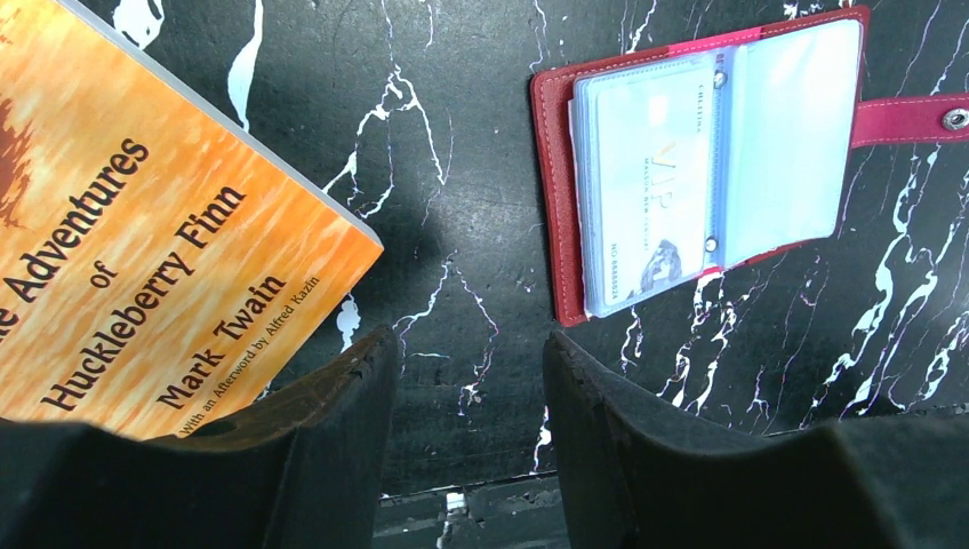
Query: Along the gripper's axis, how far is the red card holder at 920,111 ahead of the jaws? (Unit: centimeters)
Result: 11.9 centimeters
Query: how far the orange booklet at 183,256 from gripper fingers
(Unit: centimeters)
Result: 8.4 centimeters
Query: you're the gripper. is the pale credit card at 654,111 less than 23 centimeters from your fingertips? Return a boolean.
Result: true
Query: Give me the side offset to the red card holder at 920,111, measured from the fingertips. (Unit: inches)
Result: 8.1 inches right
